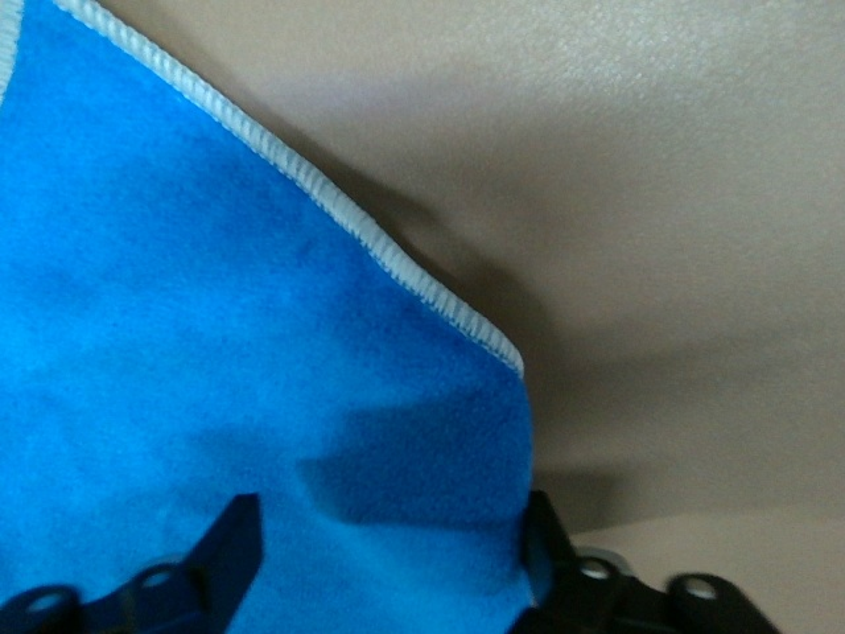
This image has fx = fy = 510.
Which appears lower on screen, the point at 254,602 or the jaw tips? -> The point at 254,602 is lower in the frame.
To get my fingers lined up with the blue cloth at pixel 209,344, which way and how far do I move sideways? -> It's 52 millimetres left.
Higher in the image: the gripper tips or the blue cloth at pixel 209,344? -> The blue cloth at pixel 209,344 is higher in the image.
